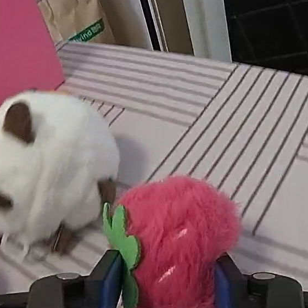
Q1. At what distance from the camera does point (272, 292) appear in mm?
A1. 89

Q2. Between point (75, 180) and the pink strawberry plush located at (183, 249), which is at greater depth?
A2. point (75, 180)

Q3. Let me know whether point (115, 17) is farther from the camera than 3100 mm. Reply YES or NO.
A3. NO

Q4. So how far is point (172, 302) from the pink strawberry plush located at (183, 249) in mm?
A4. 18

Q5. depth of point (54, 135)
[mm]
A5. 191

